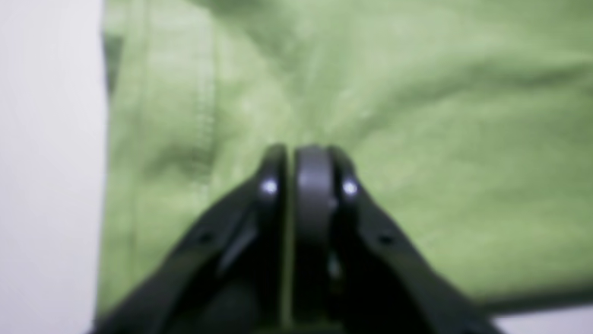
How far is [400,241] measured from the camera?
85 millimetres

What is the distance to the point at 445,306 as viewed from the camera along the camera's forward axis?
0.07 meters

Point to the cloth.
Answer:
(489, 119)

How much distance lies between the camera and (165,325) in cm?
6.3

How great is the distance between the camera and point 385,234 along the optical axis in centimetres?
8.7

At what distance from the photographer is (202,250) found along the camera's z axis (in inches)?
3.14
